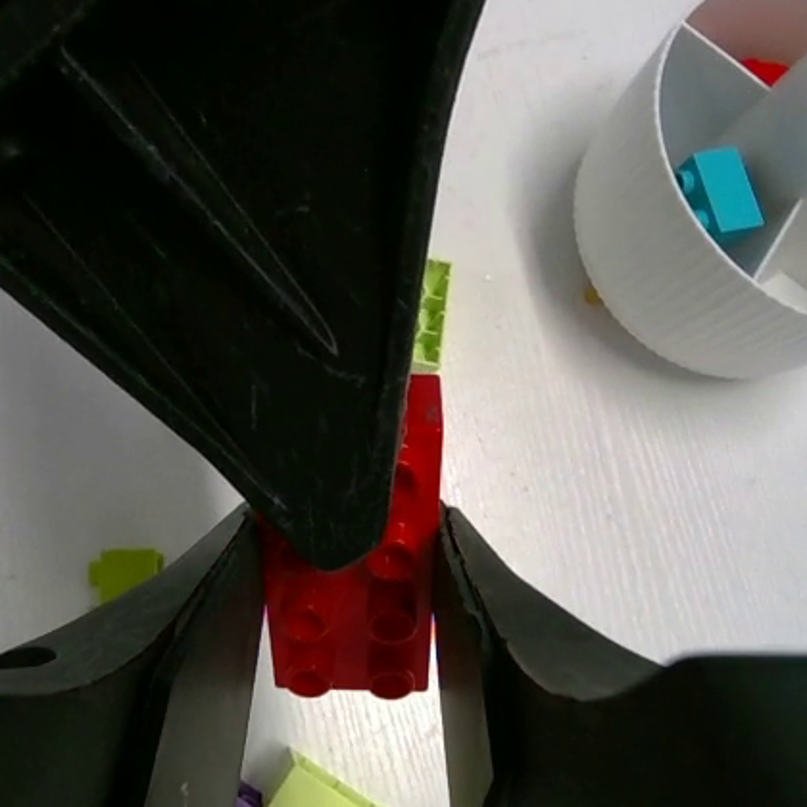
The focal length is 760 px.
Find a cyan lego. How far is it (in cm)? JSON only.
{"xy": [713, 179], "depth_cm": 26.9}
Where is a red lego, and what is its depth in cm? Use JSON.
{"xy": [350, 629], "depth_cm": 14.3}
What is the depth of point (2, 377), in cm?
29.5
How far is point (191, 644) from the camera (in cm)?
8.9
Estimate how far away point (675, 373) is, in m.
0.35
